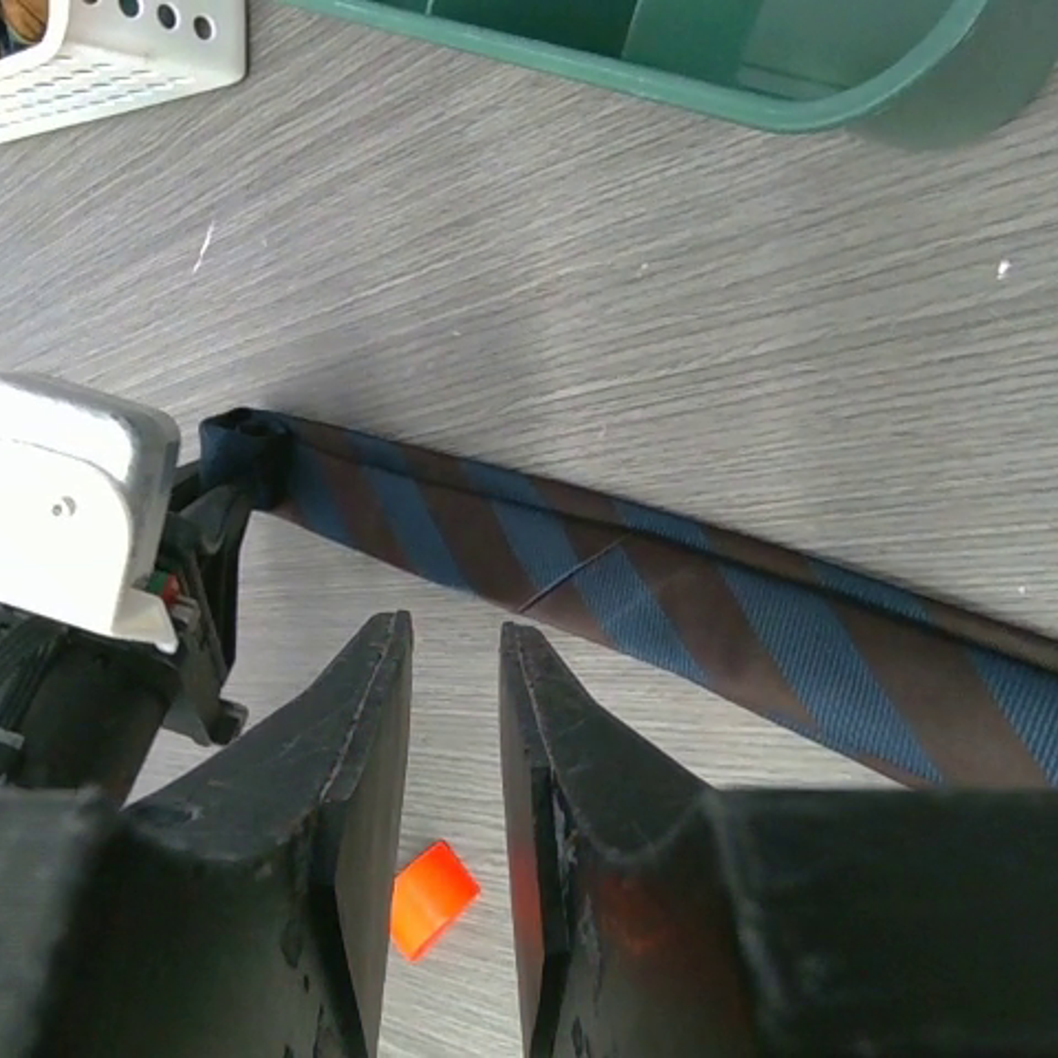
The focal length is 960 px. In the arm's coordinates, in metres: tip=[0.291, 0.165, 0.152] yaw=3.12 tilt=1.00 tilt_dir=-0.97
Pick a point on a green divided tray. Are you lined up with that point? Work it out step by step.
Green divided tray: pixel (913, 71)
Going straight down, the gripper lands at: (814, 547)
Gap right in the image ≈ 0.048 m
Gap up in the image ≈ 0.087 m
Image right, in the arm's axes = (cos(yaw), sin(yaw)) = (cos(3.12), sin(3.12)) = (-1.000, 0.022)
Image up, in the arm's axes = (-sin(yaw), cos(yaw)) = (-0.022, -1.000)
Move = gap right · image right + gap up · image up = 0.048 · (-1.000, 0.022) + 0.087 · (-0.022, -1.000) = (-0.050, -0.086) m
Goal = tip + move = (0.291, 0.165) + (-0.050, -0.086) = (0.241, 0.079) m
Distance to move = √((-0.050)² + (-0.086)²) = 0.099 m
Lined up (within 0.02 m)? 0.099 ≥ 0.02, so no
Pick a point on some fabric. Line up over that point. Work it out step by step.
Fabric: pixel (946, 695)
Going straight down, the gripper lands at: (814, 547)
Gap right in the image ≈ 0.040 m
Gap up in the image ≈ -0.029 m
Image right, in the arm's axes = (cos(yaw), sin(yaw)) = (cos(3.12), sin(3.12)) = (-1.000, 0.022)
Image up, in the arm's axes = (-sin(yaw), cos(yaw)) = (-0.022, -1.000)
Move = gap right · image right + gap up · image up = 0.040 · (-1.000, 0.022) + (-0.029) · (-0.022, -1.000) = (-0.039, 0.030) m
Goal = tip + move = (0.291, 0.165) + (-0.039, 0.030) = (0.252, 0.195) m
Distance to move = √((-0.039)² + 0.030²) = 0.049 m
Lined up to begin with (within 0.02 m)? 0.049 ≥ 0.02, so no
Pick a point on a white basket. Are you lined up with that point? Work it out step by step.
White basket: pixel (128, 54)
Going straight down, the gripper lands at: (814, 547)
Gap right in the image ≈ -0.223 m
Gap up in the image ≈ 0.158 m
Image right, in the arm's axes = (cos(yaw), sin(yaw)) = (cos(3.12), sin(3.12)) = (-1.000, 0.022)
Image up, in the arm's axes = (-sin(yaw), cos(yaw)) = (-0.022, -1.000)
Move = gap right · image right + gap up · image up = -0.223 · (-1.000, 0.022) + 0.158 · (-0.022, -1.000) = (0.220, -0.163) m
Goal = tip + move = (0.291, 0.165) + (0.220, -0.163) = (0.511, 0.002) m
Distance to move = √(0.220² + (-0.163)²) = 0.274 m
Lined up (within 0.02 m)? 0.274 ≥ 0.02, so no
